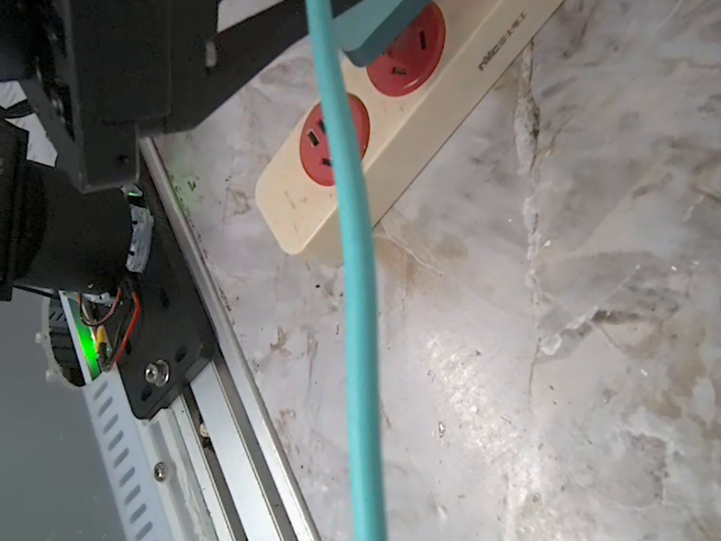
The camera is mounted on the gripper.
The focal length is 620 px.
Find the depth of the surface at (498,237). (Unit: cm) It's roughly 24.4 cm from the lens.
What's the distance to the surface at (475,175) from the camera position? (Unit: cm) The surface at (475,175) sits about 25.5 cm away.
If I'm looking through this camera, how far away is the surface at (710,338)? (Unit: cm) I'd estimate 19.3 cm.
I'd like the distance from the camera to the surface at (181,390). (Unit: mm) I'd say 344 mm.
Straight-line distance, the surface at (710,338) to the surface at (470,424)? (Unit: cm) I get 9.1 cm.
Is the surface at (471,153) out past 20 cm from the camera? yes
